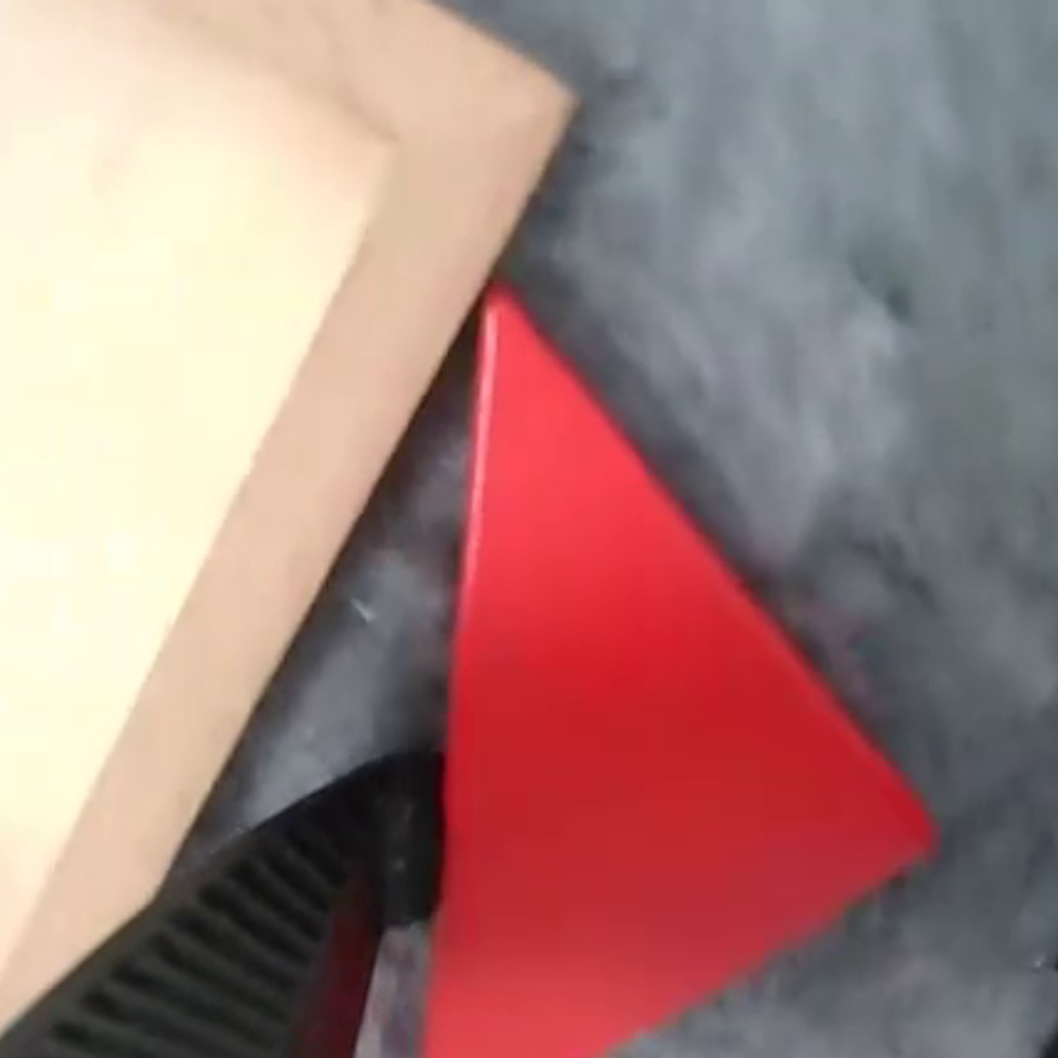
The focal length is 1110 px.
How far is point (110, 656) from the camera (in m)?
0.111
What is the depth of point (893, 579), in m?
0.107
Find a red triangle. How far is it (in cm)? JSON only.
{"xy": [636, 742], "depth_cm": 10.7}
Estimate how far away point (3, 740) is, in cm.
11.4
